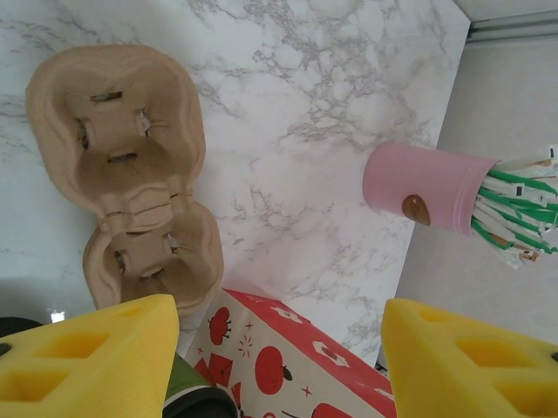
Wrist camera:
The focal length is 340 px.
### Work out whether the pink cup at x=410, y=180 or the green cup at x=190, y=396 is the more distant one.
The farther one is the pink cup.

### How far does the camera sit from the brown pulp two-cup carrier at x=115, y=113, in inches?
Approximately 10.0in.

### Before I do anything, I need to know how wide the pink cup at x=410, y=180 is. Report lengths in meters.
0.098m

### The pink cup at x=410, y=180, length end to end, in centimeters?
It's 15.2cm long.

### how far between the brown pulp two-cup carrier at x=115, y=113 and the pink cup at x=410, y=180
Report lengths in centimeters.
About 35.9cm, straight-line.

